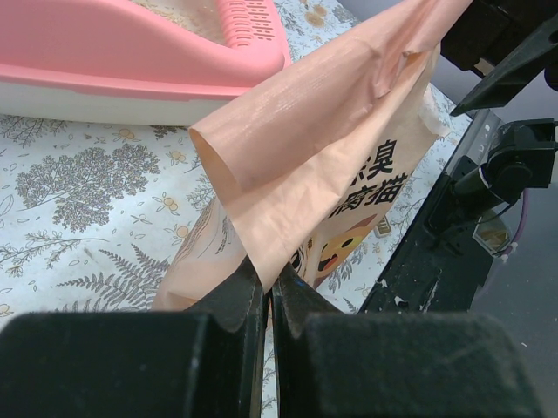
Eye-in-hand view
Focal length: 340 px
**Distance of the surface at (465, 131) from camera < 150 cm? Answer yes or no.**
Yes.

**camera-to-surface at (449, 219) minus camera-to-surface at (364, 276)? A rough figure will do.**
Roughly 9 cm.

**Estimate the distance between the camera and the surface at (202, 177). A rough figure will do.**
Roughly 39 cm.

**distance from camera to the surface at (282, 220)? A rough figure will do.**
Roughly 11 cm.

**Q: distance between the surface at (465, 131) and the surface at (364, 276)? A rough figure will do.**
Roughly 41 cm.

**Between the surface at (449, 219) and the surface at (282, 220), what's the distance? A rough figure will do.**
Roughly 47 cm.

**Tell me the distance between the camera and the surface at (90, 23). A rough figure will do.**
Roughly 26 cm.

